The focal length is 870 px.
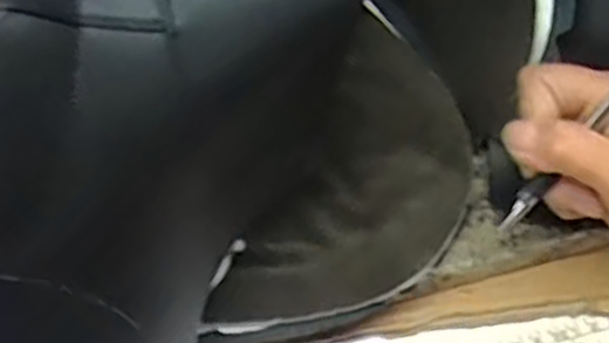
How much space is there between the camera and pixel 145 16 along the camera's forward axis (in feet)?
1.086

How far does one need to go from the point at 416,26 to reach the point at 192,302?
0.570 feet

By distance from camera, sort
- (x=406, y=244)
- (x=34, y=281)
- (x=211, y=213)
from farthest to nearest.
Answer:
(x=406, y=244) → (x=211, y=213) → (x=34, y=281)

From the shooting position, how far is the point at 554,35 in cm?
41.5

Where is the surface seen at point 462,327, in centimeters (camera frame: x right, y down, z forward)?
(8.1, 8.0, 44.6)

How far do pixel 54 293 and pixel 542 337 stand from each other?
0.770ft

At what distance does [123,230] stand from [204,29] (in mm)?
86

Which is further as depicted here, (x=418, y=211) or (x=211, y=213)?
(x=418, y=211)

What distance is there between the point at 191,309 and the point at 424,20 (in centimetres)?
18.1

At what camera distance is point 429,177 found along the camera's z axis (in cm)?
43.8

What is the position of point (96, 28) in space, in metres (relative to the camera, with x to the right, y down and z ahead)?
(-0.074, -0.052, 0.322)

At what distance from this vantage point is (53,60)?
31.5 centimetres

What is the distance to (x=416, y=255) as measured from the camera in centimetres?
43.8

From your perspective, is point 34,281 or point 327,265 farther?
point 327,265

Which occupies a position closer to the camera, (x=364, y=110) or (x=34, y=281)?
(x=34, y=281)

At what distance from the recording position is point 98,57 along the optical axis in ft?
1.060

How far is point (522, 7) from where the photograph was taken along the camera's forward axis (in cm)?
41.2

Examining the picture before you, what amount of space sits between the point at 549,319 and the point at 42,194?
254mm

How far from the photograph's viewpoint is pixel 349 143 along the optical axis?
0.435 meters

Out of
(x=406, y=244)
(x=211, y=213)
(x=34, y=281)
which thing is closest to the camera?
(x=34, y=281)

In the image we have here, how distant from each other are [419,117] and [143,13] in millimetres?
162

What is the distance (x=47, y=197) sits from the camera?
32.8 cm

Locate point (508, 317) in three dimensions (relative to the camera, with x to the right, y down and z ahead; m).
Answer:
(0.105, 0.075, 0.445)
